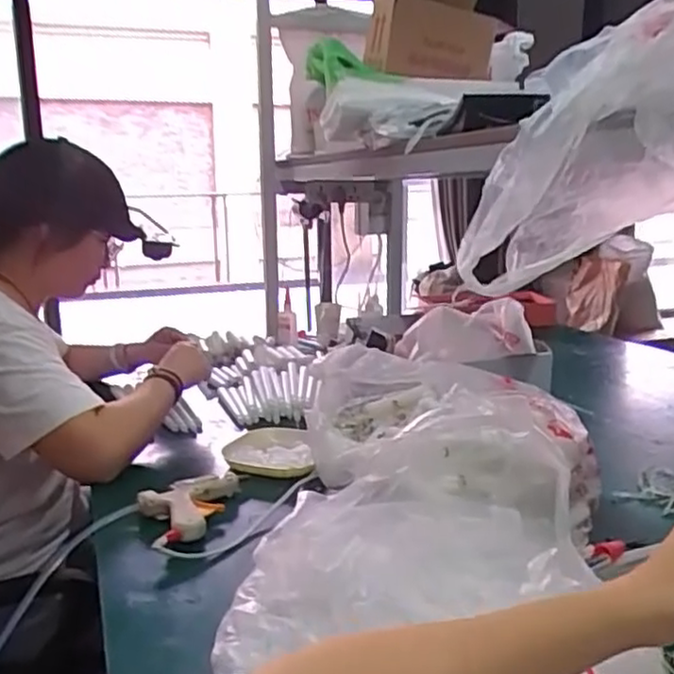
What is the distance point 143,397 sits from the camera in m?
1.026

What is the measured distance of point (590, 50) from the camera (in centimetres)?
55.7

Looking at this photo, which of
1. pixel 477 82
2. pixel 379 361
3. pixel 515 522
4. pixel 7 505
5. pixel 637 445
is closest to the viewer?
pixel 515 522

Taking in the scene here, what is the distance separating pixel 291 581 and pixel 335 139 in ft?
2.703

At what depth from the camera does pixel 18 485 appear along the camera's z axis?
0.978 metres

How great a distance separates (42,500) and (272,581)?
638mm

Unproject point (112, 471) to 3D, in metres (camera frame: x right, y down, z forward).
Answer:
(-0.306, 0.184, 0.954)

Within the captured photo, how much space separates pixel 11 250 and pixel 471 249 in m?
0.761

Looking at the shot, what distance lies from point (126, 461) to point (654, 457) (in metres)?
0.748

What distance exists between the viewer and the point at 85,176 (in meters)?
1.116

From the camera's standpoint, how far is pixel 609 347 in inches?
60.84

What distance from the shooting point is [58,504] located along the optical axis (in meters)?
1.128

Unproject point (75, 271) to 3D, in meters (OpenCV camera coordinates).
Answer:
(-0.420, -0.106, 1.125)

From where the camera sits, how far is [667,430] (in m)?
1.097

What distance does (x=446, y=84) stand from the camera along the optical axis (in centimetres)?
125.7

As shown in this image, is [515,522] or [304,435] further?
[304,435]

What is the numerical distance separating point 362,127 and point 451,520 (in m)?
0.718

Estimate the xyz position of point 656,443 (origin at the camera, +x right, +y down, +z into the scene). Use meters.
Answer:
(0.486, 0.162, 1.063)

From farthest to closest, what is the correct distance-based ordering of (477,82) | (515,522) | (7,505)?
(477,82) → (7,505) → (515,522)

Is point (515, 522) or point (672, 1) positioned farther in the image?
point (515, 522)

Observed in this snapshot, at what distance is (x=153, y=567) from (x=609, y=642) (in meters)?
0.470

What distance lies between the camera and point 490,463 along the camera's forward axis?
2.302 feet

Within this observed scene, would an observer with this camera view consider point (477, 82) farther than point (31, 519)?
Yes
